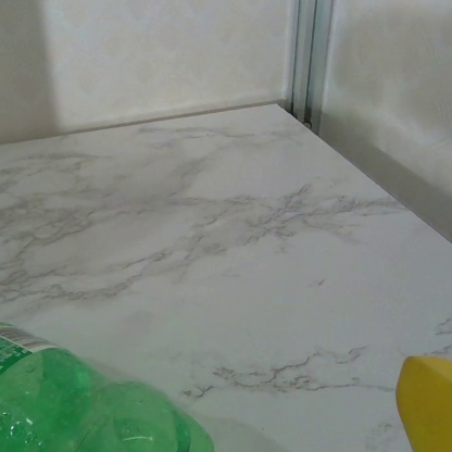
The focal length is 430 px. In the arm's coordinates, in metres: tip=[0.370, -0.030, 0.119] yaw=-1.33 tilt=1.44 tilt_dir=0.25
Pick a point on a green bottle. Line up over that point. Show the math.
Green bottle: at (65, 410)
Spot straight below the gripper: below the picture
Error right in the picture ≈ -0.046 m
Error up in the picture ≈ 0.028 m
Picture right, in the arm's axes = (cos(yaw), sin(yaw)) = (cos(-1.33), sin(-1.33)) = (0.238, -0.971)
Picture up, in the arm's axes = (-sin(yaw), cos(yaw)) = (0.971, 0.238)
Move = error right × picture right + error up × picture up = -0.046 × (0.238, -0.971) + 0.028 × (0.971, 0.238) = (0.016, 0.051) m
Target = tip + move = (0.370, -0.030) + (0.016, 0.051) = (0.386, 0.021) m
Length of the move = √(0.016² + 0.051²) = 0.053 m
Lined up before moving (within 0.02 m)? 0.053 ≥ 0.02, so no
